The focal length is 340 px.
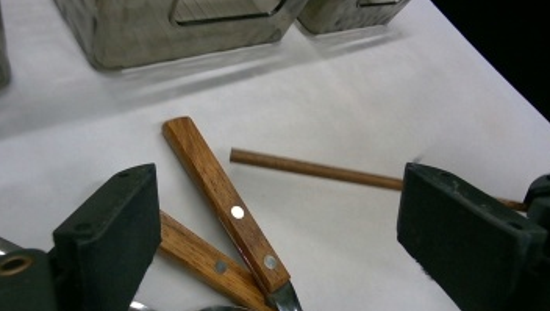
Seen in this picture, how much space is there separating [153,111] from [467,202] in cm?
15.5

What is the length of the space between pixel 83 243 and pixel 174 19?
0.14 metres

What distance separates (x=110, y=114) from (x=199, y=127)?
0.05 m

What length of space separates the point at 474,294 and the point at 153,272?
11.7cm

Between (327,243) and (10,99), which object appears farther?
(327,243)

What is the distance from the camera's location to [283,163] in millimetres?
200

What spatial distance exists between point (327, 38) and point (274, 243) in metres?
0.21

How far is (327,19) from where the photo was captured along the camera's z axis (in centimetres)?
28.5

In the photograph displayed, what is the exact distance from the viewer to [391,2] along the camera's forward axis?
1.096ft

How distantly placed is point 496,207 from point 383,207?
0.530 ft

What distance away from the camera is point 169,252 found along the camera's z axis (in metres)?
0.14

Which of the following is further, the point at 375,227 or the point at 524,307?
the point at 375,227

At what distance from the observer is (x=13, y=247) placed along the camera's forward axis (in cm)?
12.0

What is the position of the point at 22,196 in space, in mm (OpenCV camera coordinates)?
(-103, 17, 131)

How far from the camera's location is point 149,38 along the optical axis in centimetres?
17.3

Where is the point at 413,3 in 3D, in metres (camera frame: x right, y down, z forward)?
(0.181, -0.199, 0.458)

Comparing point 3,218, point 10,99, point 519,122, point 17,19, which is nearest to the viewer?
point 3,218

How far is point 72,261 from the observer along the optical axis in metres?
0.06

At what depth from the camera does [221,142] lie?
19.4cm

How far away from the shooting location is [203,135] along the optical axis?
0.19m

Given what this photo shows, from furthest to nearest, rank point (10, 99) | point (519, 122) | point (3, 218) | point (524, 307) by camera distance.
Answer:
point (519, 122) → point (10, 99) → point (3, 218) → point (524, 307)

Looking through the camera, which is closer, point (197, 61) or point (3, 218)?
point (3, 218)

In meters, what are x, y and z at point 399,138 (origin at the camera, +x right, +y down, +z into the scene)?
(0.101, -0.014, 0.286)
